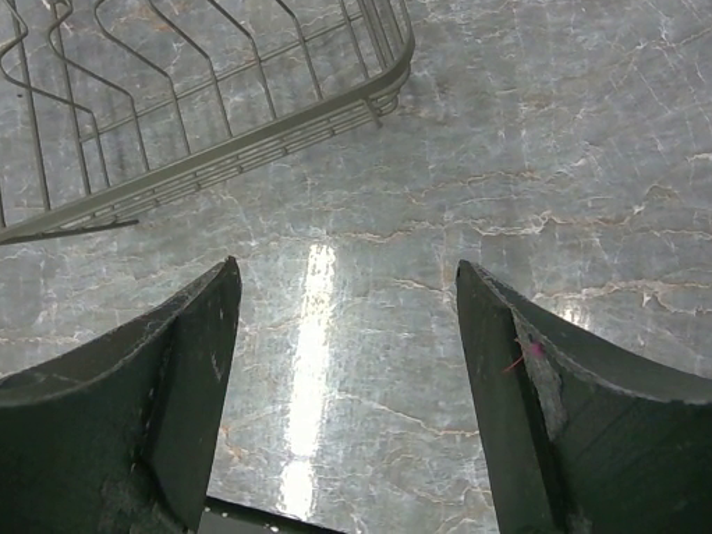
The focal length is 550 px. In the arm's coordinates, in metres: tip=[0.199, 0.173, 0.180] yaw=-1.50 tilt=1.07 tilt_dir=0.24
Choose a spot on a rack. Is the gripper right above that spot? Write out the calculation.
Rack: at (113, 14)
Going straight down, the gripper lands at: (434, 287)
Error right in the image ≈ -0.226 m
Error up in the image ≈ 0.197 m
Image right, in the arm's axes = (cos(yaw), sin(yaw)) = (cos(-1.50), sin(-1.50)) = (0.071, -0.997)
Image up, in the arm's axes = (-sin(yaw), cos(yaw)) = (0.997, 0.071)
Move = error right × image right + error up × image up = -0.226 × (0.071, -0.997) + 0.197 × (0.997, 0.071) = (0.180, 0.239) m
Goal = tip + move = (0.199, 0.173) + (0.180, 0.239) = (0.379, 0.412) m
Length of the move = √(0.180² + 0.239²) = 0.299 m
Lined up (within 0.02 m)? 0.299 ≥ 0.02, so no
